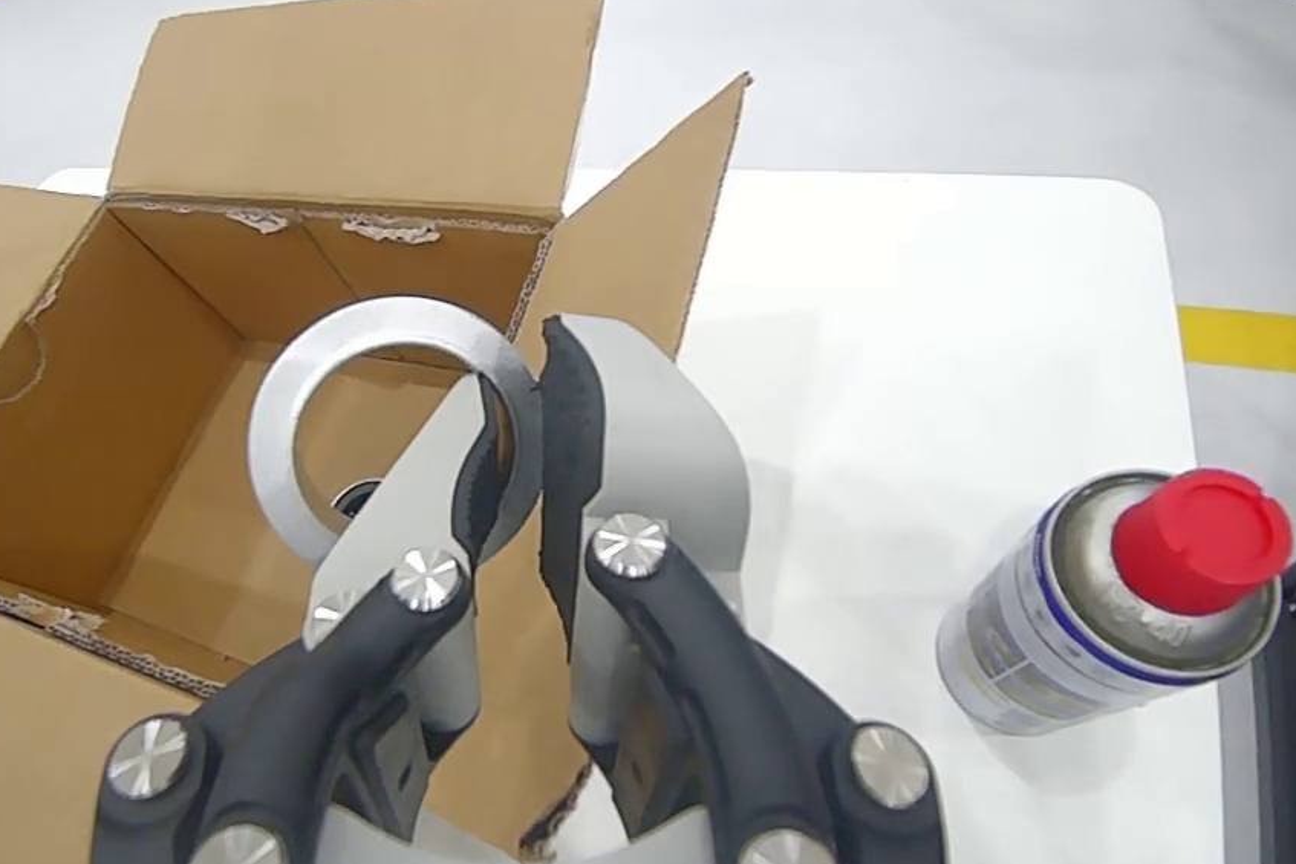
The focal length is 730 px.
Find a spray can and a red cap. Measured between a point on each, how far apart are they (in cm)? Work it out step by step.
Spray can: at (1143, 586), depth ~ 19.1 cm
Red cap: at (1204, 542), depth ~ 17.3 cm
Difference in the image plane ~ 1.6 cm
Depth difference = 19.1 - 17.3 = 1.8 cm
Distance = sqrt(difference in the image plane**2 + depth difference**2) = sqrt(1.6**2 + 1.8**2) = 2.4 cm
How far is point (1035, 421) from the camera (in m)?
0.383
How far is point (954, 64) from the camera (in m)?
1.338
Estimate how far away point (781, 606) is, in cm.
37.4
